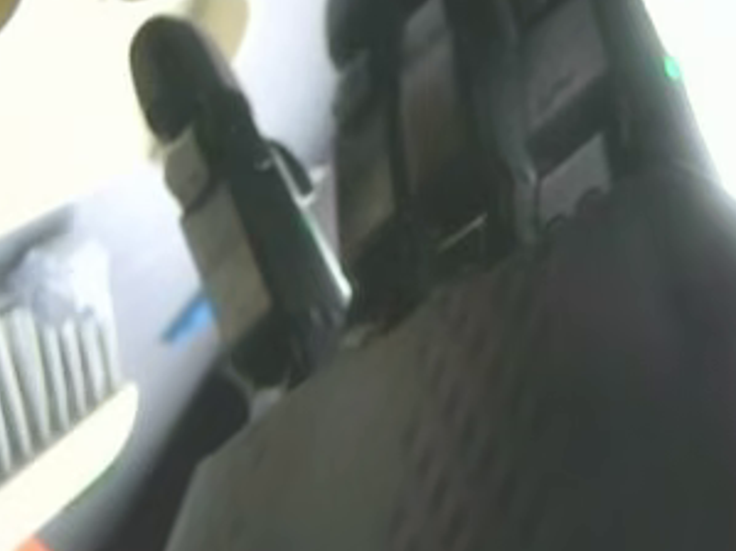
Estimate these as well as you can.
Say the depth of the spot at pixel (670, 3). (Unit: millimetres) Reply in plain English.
Measured from the camera, the spot at pixel (670, 3) is 375 mm away.
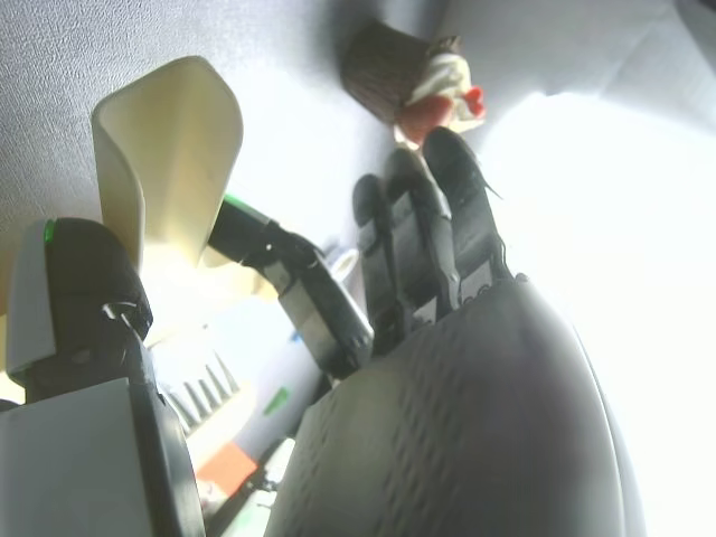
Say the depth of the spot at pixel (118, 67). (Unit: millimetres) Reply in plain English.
Measured from the camera, the spot at pixel (118, 67) is 125 mm away.
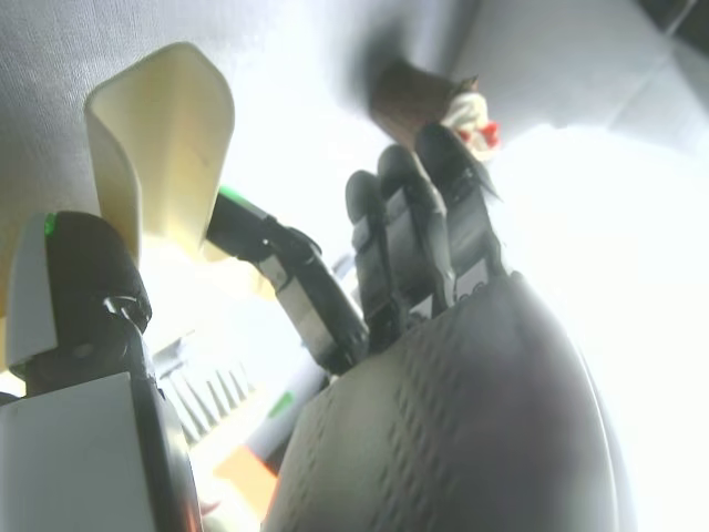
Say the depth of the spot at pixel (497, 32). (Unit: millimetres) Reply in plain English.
Measured from the camera, the spot at pixel (497, 32) is 259 mm away.
